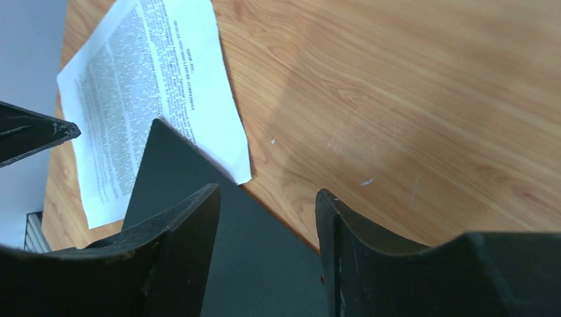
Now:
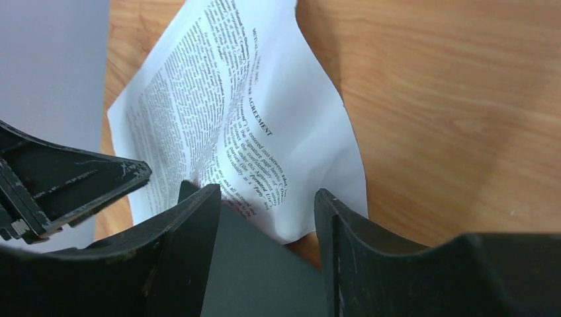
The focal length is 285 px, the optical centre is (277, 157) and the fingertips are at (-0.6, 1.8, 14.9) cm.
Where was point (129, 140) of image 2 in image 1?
[77, 104]
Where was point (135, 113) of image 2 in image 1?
[83, 80]
